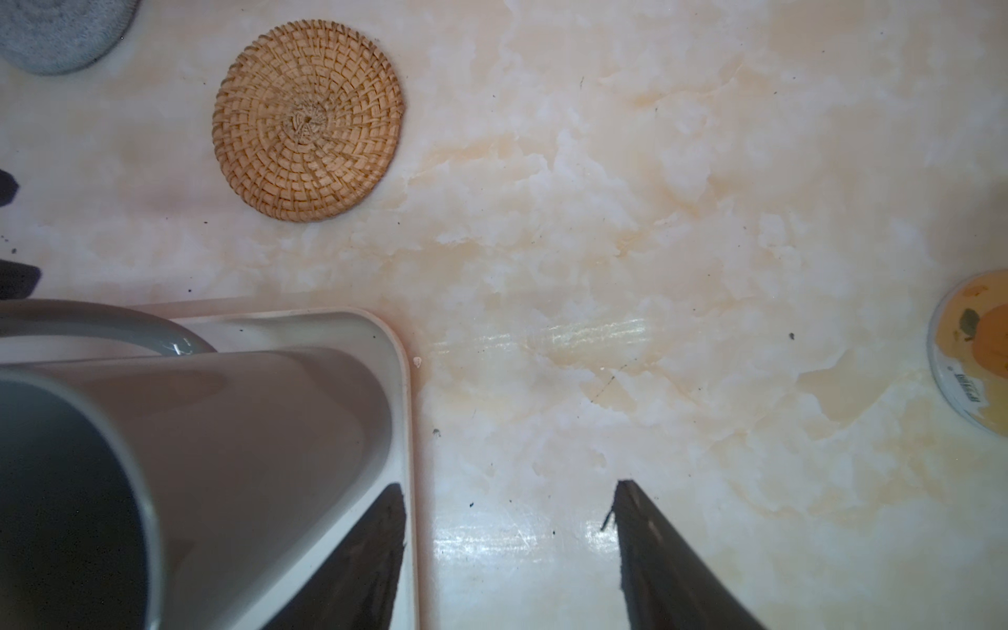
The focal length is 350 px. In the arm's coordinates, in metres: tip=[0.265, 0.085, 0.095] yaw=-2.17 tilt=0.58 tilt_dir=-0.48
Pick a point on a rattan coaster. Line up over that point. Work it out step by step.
Rattan coaster: at (310, 97)
Going straight down, the gripper lands at: (518, 426)
Error right in the picture: about -0.114 m
Error up in the picture: about 0.167 m
Picture right, in the arm's axes = (cos(yaw), sin(yaw)) = (cos(-2.17), sin(-2.17)) = (-0.564, -0.826)
Picture up, in the arm's axes = (-sin(yaw), cos(yaw)) = (0.826, -0.564)
Move = error right * picture right + error up * picture up = -0.114 * (-0.564, -0.826) + 0.167 * (0.826, -0.564) = (0.202, 0.000) m
New position = tip + move = (0.265, 0.085) + (0.202, 0.000) = (0.467, 0.085) m
Distance to move = sqrt(0.202^2 + 0.000^2) = 0.202 m
Lined up already (within 0.02 m)? 0.202 >= 0.02, so no
